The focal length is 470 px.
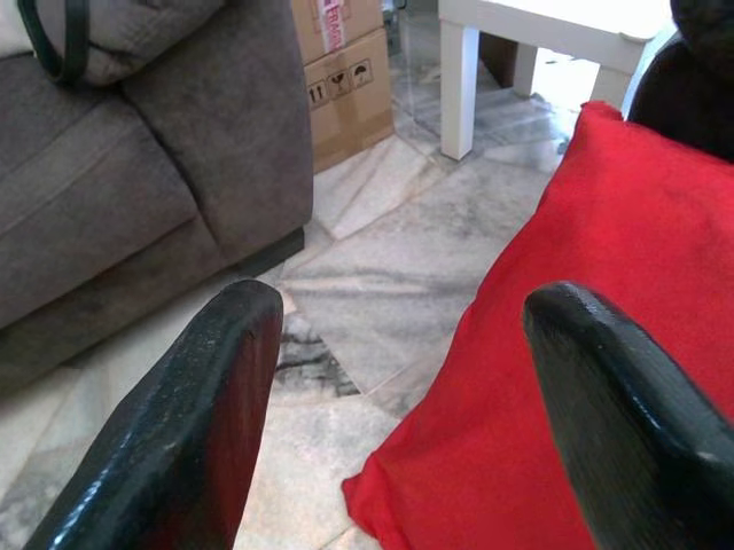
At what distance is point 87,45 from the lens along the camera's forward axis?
1.445 feet

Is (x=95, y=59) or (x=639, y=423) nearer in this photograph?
(x=639, y=423)

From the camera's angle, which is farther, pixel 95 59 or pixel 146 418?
pixel 95 59

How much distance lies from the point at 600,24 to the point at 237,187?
524mm

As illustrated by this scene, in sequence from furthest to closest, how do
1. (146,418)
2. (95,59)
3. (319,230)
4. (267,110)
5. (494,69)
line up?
(494,69)
(319,230)
(267,110)
(95,59)
(146,418)

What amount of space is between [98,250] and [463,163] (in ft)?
2.144

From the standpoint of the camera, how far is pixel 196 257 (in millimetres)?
692

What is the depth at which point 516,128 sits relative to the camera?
3.111 ft

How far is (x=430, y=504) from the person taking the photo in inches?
18.85

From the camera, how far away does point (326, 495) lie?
0.599m

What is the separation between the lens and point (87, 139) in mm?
497

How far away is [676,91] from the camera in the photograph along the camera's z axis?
1.142 feet

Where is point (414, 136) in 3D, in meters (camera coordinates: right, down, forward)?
(0.097, -0.280, 0.972)

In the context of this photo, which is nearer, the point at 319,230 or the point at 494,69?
the point at 319,230

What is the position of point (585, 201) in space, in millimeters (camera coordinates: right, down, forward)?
(164, -52, 347)

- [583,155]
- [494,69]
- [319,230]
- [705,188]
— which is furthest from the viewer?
[494,69]

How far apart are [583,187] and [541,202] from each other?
39 mm

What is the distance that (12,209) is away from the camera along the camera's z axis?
0.483 metres

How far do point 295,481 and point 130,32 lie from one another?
55.6 cm

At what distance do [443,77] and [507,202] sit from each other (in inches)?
9.81

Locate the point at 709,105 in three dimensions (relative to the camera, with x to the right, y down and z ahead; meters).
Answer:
(0.244, -0.117, 0.327)

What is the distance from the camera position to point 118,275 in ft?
2.067

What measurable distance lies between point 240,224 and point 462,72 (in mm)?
448
